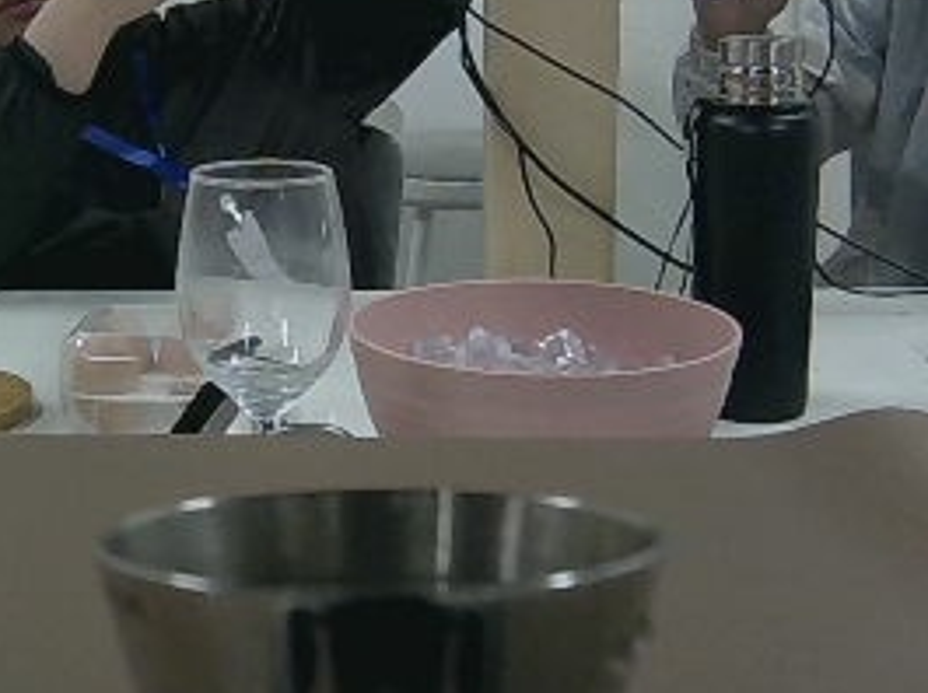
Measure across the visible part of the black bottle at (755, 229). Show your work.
Actual size: about 6.7 cm
Endpoints: (695, 229), (814, 229)
Size in the image = 814 - 695 = 119 px
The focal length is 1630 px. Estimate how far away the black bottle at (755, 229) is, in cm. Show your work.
Distance from the camera = focal length * actual size / size in the image = 1630 * 6.7 / 119 = 91.8 cm
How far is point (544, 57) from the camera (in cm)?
117.9
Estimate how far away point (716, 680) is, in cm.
43.4
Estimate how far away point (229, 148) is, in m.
1.48
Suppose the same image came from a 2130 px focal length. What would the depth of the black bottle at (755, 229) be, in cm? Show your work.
Distance from the camera = focal length * actual size / size in the image = 2130 * 6.7 / 119 = 119.9 cm
